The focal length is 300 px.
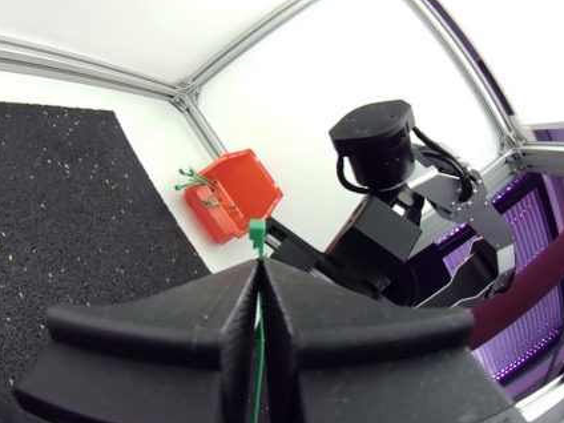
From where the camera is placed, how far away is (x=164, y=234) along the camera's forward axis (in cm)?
44.6

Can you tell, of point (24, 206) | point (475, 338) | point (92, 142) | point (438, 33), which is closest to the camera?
point (24, 206)

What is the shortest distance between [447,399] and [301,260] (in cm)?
20.4

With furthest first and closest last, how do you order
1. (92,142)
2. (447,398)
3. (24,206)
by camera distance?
(92,142) → (24,206) → (447,398)

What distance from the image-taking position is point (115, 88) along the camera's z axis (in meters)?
0.54

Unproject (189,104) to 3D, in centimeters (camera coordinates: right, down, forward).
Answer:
(-26.6, -30.8, 80.4)

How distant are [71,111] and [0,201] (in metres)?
0.23

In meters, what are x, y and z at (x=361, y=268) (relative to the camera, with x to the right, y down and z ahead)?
(0.058, 0.042, 0.215)

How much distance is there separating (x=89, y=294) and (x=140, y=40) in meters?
0.53

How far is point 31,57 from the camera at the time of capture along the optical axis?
297 millimetres

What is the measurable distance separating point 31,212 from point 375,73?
2.693 feet

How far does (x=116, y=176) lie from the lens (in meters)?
0.41

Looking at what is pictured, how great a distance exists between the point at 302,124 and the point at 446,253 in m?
2.20

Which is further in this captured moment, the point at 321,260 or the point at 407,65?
the point at 407,65

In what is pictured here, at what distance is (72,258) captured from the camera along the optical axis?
0.27 meters

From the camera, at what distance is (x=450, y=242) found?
2.38 metres

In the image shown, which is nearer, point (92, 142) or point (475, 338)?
point (92, 142)

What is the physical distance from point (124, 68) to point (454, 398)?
725mm

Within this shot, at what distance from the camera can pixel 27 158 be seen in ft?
0.86

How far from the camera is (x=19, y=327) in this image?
173 mm

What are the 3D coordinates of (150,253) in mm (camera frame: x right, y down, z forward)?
(-183, 62, 395)

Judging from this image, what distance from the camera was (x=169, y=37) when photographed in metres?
0.57

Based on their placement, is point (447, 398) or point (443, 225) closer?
point (447, 398)
